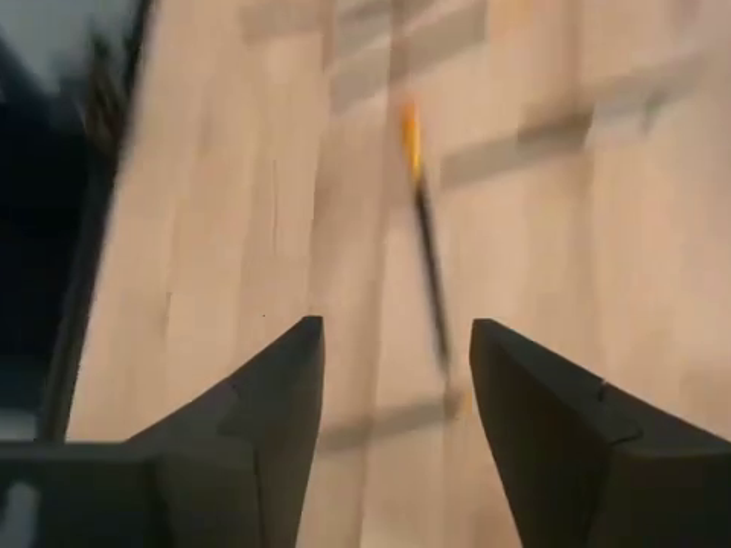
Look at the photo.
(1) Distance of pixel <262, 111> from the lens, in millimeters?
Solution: 377 mm
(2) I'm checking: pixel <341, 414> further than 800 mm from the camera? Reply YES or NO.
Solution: NO
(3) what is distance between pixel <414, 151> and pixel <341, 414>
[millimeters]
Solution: 188 mm
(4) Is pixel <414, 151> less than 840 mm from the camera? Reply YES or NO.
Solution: YES
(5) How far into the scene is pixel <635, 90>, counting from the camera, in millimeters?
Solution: 356 mm
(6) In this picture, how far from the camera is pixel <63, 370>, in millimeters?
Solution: 331 mm
